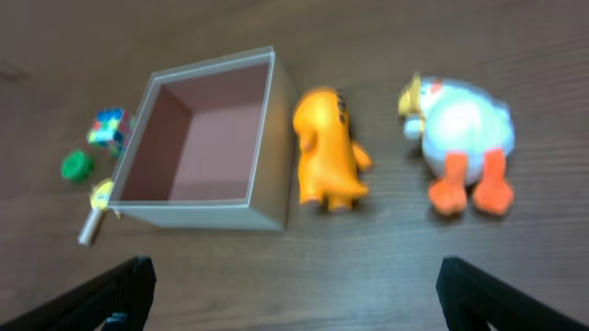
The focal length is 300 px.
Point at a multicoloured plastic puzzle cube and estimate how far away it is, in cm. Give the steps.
Position in the image: (111, 130)
Edges: (104, 146), (122, 108)
Apparent size = sqrt((122 - 104)**2 + (146 - 108)**2) = 42 px
Actual size ~ 6.8 cm
Depth = focal length * actual size / apparent size = 300 * 6.8 / 42 = 48.6 cm
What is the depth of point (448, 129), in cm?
25.3
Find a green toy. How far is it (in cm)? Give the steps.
Position in the image: (76, 165)
Edges: (68, 179), (85, 153)
Apparent size = sqrt((85 - 68)**2 + (179 - 153)**2) = 31 px
Actual size ~ 5.2 cm
Depth = focal length * actual size / apparent size = 300 * 5.2 / 31 = 50.3 cm
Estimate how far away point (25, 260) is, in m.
0.485
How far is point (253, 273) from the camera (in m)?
0.337
